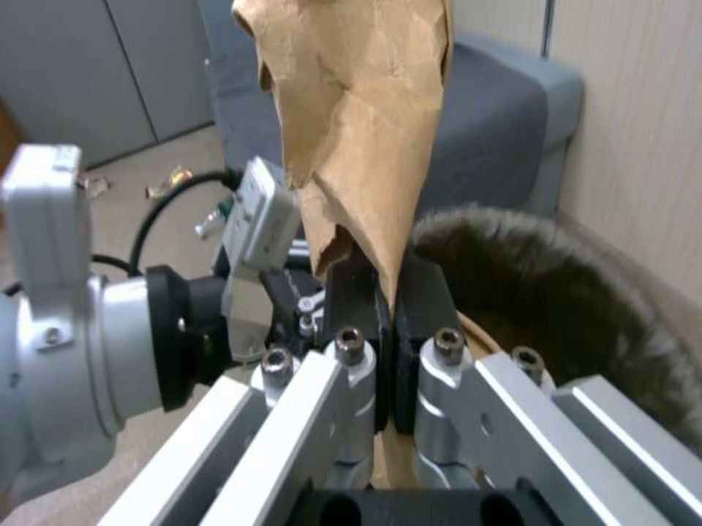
the point at x=115, y=145 depth estimate (feet):
6
closest between the point at x=632, y=261 and the point at x=177, y=155:
point at x=632, y=261
the point at x=162, y=163 depth estimate (feet):
6
measured distance the point at x=106, y=138 to the point at x=162, y=163 (feet):
1
measured depth of the point at x=106, y=138 (feet):
6
camera-nearest of the point at x=602, y=128 and the point at x=175, y=251:
point at x=602, y=128
